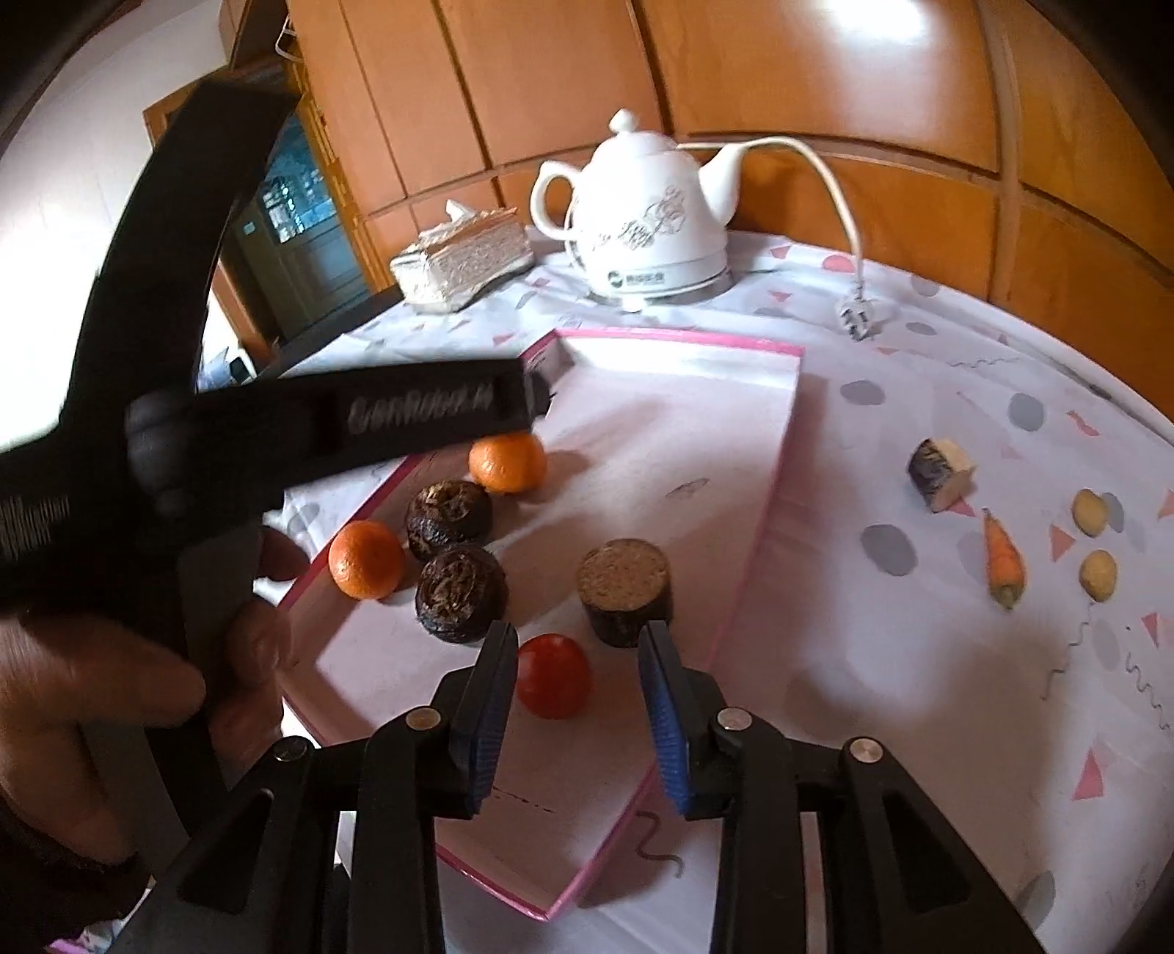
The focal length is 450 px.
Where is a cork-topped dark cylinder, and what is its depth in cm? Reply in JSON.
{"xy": [624, 591], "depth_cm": 15.6}
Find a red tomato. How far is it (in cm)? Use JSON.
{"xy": [552, 676], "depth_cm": 14.5}
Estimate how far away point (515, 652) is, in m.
0.11
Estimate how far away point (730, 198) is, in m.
0.32
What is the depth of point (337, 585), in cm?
21.6
